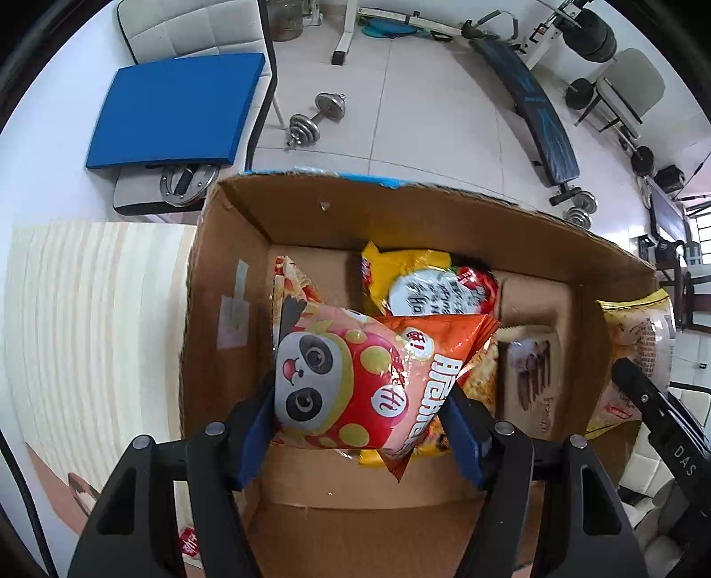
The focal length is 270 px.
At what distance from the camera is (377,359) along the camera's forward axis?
0.260 ft

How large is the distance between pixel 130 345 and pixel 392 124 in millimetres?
1190

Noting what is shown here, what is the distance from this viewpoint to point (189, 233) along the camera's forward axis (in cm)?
21.4

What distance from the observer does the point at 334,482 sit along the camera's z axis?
20.8 cm

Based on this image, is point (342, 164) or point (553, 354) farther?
point (342, 164)

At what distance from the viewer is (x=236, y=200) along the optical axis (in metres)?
0.118

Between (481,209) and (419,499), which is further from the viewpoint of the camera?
(419,499)

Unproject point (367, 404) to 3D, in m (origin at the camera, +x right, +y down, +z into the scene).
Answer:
(0.003, 0.030, 0.076)

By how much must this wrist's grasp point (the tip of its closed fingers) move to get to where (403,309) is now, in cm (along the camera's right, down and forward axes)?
(3.1, -2.9, 4.8)

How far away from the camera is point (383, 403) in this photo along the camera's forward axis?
7.7cm

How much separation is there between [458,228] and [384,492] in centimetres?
23.4

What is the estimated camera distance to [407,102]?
1.004 meters

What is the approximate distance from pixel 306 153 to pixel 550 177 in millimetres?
1135

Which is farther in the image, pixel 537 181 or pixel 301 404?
pixel 537 181

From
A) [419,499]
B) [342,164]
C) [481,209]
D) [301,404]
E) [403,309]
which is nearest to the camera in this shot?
[301,404]

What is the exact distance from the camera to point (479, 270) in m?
0.195

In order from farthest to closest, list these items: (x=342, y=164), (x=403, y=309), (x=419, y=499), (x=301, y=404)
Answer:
(x=342, y=164) → (x=419, y=499) → (x=403, y=309) → (x=301, y=404)

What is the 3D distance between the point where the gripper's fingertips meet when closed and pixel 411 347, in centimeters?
5.4

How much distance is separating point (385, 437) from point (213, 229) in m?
0.111

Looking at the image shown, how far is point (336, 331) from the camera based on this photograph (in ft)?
0.267

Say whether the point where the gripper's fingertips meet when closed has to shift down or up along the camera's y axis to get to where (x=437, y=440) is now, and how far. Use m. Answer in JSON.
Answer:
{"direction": "down", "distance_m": 0.073}

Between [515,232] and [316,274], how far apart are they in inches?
5.69

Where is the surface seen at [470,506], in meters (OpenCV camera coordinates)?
(0.119, 0.214, 0.207)

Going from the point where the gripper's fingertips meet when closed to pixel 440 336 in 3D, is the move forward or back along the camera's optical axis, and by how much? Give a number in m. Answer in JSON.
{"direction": "back", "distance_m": 0.042}

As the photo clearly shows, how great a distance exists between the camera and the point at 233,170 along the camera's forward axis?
50.4 cm

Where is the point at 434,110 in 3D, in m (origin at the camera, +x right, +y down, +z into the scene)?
(0.363, -0.891, 1.013)

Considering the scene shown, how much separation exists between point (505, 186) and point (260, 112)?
1.041 m
